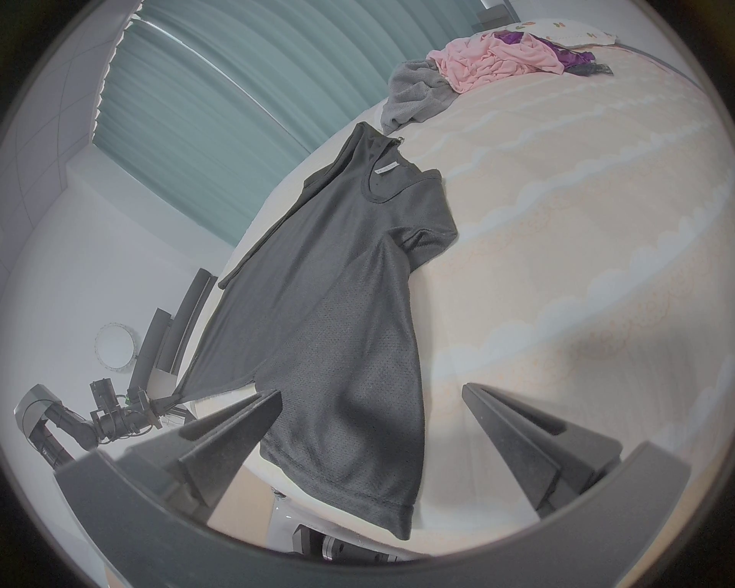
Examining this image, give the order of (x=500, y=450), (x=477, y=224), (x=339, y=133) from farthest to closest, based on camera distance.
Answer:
(x=339, y=133) → (x=477, y=224) → (x=500, y=450)

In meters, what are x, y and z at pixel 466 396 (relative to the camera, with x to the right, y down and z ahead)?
(0.044, 0.046, 0.078)

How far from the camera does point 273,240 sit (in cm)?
41.8

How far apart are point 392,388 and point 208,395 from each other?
34.4 centimetres

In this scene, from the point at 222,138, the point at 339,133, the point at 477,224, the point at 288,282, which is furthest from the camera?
the point at 222,138

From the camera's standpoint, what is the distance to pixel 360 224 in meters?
0.20

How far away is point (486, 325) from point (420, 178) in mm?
153

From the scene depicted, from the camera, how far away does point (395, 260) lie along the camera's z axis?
5.06 inches

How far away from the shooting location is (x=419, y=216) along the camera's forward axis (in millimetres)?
148

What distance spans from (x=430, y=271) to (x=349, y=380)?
0.09 meters

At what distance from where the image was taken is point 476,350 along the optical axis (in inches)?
3.48

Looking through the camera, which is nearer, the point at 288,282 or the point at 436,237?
the point at 436,237

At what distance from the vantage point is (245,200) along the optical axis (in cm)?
178.0

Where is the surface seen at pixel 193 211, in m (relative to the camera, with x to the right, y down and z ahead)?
(-2.075, -0.977, 1.767)

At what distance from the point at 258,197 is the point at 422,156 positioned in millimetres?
2125

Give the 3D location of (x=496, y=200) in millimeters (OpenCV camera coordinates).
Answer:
(91, -66, 118)

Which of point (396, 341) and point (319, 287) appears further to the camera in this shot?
point (319, 287)

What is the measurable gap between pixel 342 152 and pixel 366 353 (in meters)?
0.39

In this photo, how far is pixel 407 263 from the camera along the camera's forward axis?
5.18 inches

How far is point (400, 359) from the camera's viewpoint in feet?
0.34

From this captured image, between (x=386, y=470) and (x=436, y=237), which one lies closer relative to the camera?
(x=386, y=470)

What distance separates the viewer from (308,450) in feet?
0.33

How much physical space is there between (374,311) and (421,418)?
0.07 metres
